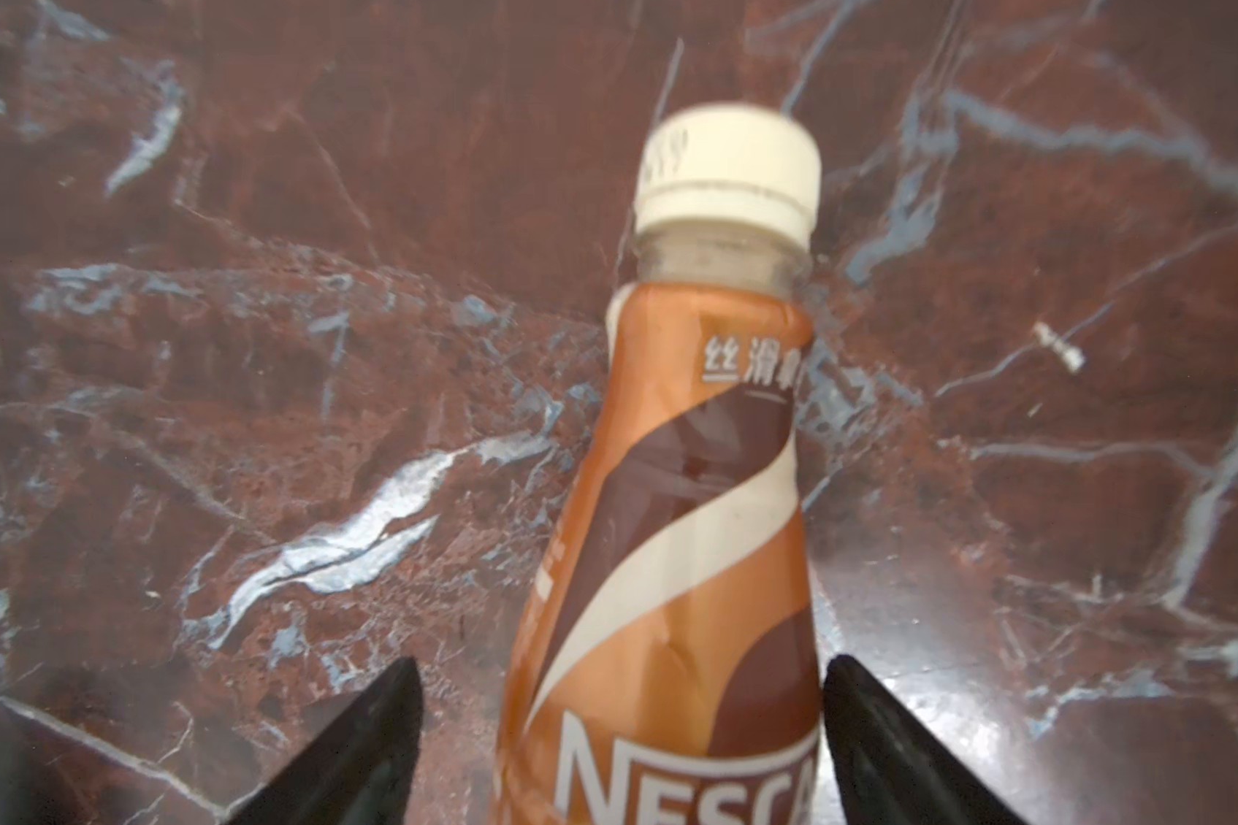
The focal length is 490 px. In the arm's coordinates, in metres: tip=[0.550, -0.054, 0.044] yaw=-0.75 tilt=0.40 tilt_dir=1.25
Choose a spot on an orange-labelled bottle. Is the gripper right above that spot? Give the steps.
Orange-labelled bottle: at (662, 696)
Spot straight below the gripper: (619, 691)
Gap right in the picture ≈ 0.011 m
Gap up in the picture ≈ 0.018 m
Picture right, in the arm's axes = (cos(yaw), sin(yaw)) = (cos(-0.75), sin(-0.75)) = (0.732, -0.682)
Picture up, in the arm's axes = (-sin(yaw), cos(yaw)) = (0.682, 0.732)
Move = gap right × picture right + gap up × picture up = 0.011 × (0.732, -0.682) + 0.018 × (0.682, 0.732) = (0.020, 0.006) m
New position = tip + move = (0.550, -0.054) + (0.020, 0.006) = (0.570, -0.048) m
Length of the move = √(0.020² + 0.006²) = 0.021 m
Lined up (within 0.02 m)? 0.021 ≥ 0.02, so no
